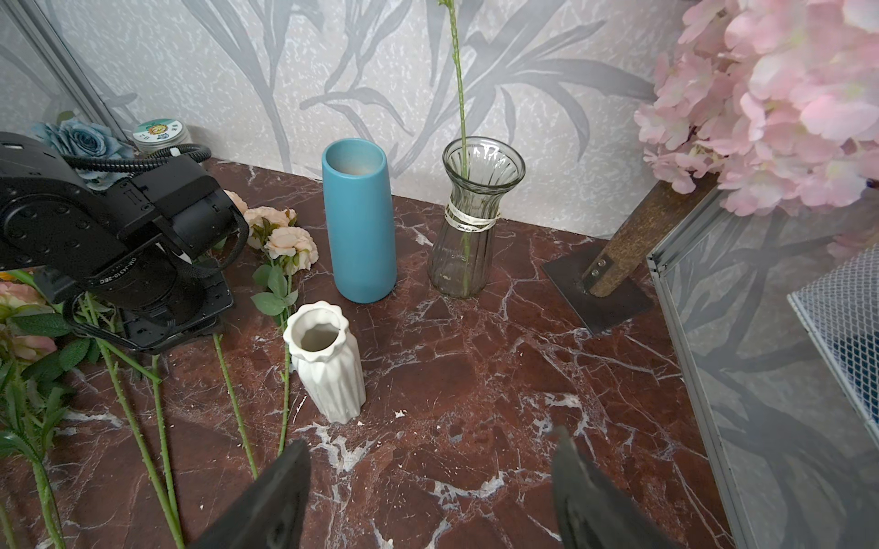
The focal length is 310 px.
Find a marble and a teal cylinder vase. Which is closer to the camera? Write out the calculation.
Marble: at (490, 368), depth: about 44.9 cm
Teal cylinder vase: at (358, 204), depth: about 34.8 cm
Comparison: 34.8 < 44.9
Closer to the camera: teal cylinder vase
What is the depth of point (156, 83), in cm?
59.1
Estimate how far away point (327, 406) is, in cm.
33.2
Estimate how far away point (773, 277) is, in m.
0.444
